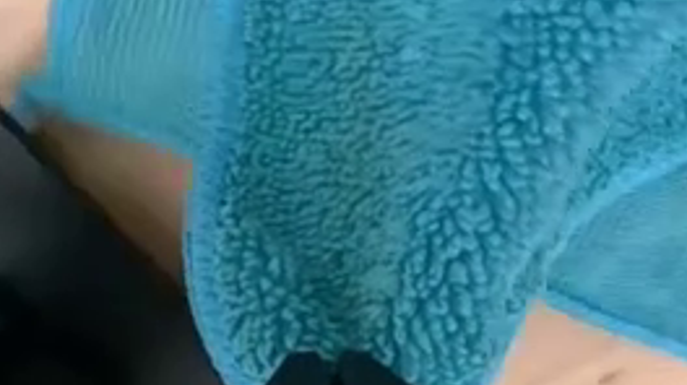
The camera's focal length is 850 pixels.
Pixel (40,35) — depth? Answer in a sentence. It's 6.3 in away.
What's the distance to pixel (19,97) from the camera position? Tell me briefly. About 6.5 in.
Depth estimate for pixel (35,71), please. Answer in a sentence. The camera is 6.4 in from pixel (35,71).
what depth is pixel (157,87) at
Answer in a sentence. It's roughly 6.4 in from the lens.
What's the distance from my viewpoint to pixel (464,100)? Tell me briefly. About 5.9 in from the camera.
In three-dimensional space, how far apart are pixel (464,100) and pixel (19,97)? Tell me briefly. Somewhere around 3.4 in.
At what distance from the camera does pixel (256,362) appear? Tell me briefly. Looks like 5.6 in.
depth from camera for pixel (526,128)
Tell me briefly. 5.8 in, roughly.
